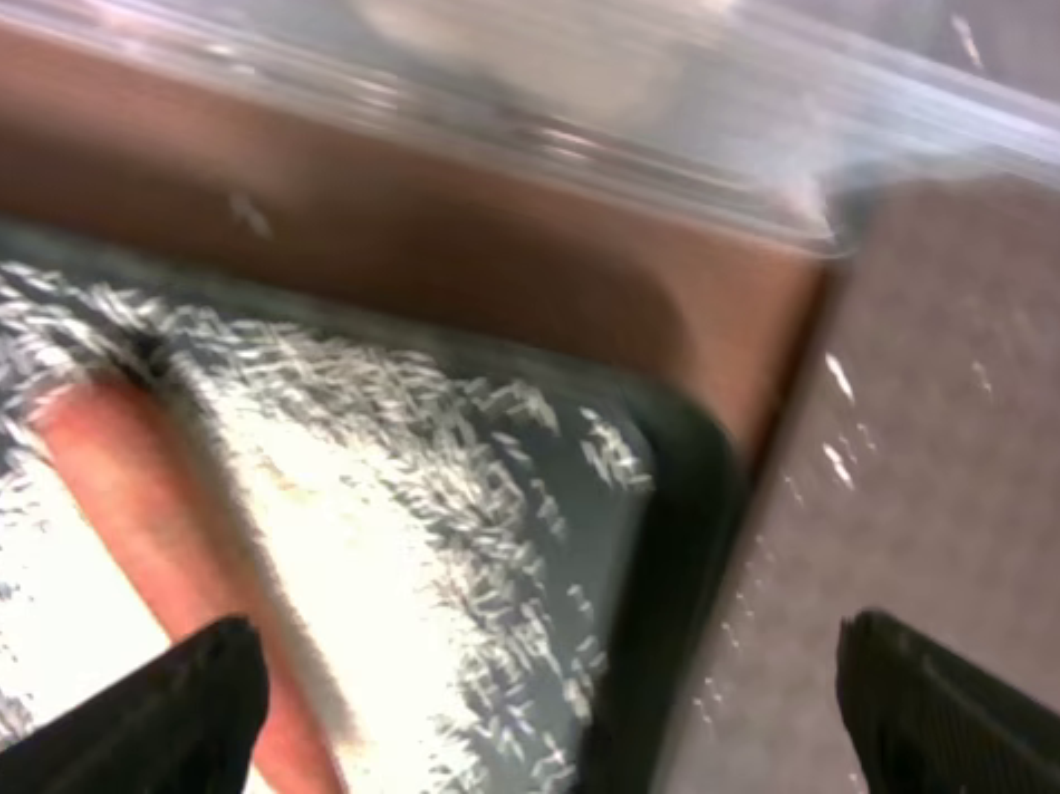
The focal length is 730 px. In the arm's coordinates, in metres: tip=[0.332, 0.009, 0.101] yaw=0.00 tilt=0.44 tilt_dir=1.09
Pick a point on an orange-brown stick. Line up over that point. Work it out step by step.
Orange-brown stick: at (117, 440)
Where the gripper would land: (458, 489)
Offset right in the image ≈ -0.078 m
Offset up in the image ≈ 0.018 m
Image right, in the arm's axes = (cos(yaw), sin(yaw)) = (cos(0.00), sin(0.00)) = (1.000, 0.000)
Image up, in the arm's axes = (-sin(yaw), cos(yaw)) = (0.000, 1.000)
Move = offset right * image right + offset up * image up = -0.078 * (1.000, 0.000) + 0.018 * (0.000, 1.000) = (-0.078, 0.018) m
Target = tip + move = (0.332, 0.009) + (-0.078, 0.018) = (0.254, 0.027) m
Distance to move = sqrt((-0.078)^2 + 0.018^2) = 0.080 m
Lined up before the move (within 0.02 m)? 0.080 >= 0.02, so no
